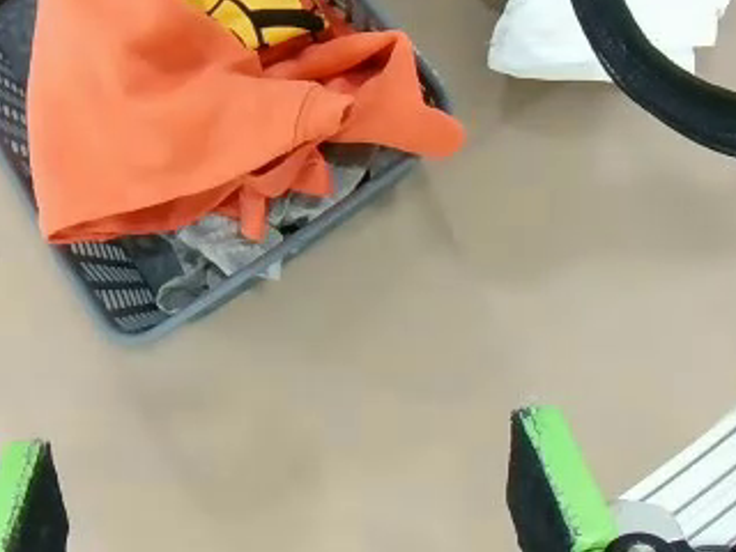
Say which is nearer to the lens: the point at (x=523, y=198) or the point at (x=307, y=14).

the point at (x=307, y=14)

Say which is nearer to the lens: the point at (x=654, y=288) or the point at (x=249, y=28).

the point at (x=249, y=28)

Say which is nearer to the lens: the point at (x=74, y=311) or the point at (x=72, y=97).

the point at (x=72, y=97)

depth from camera for the point at (x=244, y=493)
No need to be exact.

54 cm

Compute the norm of the vector from the point at (x=249, y=28) to the point at (x=244, y=493). No need to be exact.

30 cm

